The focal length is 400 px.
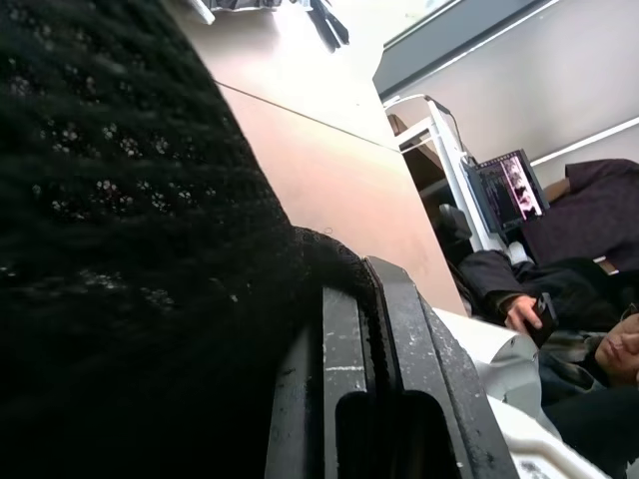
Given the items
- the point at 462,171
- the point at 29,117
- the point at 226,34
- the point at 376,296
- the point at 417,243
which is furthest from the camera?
the point at 462,171

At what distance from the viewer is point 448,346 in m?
0.067

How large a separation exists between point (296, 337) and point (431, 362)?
2.3 cm

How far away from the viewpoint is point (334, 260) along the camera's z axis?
80mm

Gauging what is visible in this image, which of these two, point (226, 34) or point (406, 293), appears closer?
point (406, 293)

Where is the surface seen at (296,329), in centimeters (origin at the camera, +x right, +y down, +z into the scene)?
(-0.4, 1.6, 7.0)

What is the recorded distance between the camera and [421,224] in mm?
631

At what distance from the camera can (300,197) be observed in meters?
0.316

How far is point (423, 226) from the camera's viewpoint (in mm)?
642

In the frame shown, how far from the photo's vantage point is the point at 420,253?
21.90 inches

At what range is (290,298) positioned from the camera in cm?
7.2

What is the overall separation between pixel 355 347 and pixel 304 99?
380mm

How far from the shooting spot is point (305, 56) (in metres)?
0.460

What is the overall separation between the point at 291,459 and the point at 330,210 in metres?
0.307

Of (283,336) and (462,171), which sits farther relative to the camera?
(462,171)

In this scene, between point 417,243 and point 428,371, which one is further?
point 417,243

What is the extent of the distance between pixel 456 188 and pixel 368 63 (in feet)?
2.323

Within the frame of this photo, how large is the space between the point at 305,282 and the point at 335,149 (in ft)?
1.219

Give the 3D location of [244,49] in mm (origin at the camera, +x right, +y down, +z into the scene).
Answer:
(-64, -163, 333)

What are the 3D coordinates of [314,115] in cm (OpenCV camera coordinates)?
(-0.6, -13.2, 41.4)

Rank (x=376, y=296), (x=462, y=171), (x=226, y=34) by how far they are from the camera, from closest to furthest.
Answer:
(x=376, y=296), (x=226, y=34), (x=462, y=171)

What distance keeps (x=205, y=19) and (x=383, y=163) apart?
359 mm

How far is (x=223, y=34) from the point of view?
1.016ft
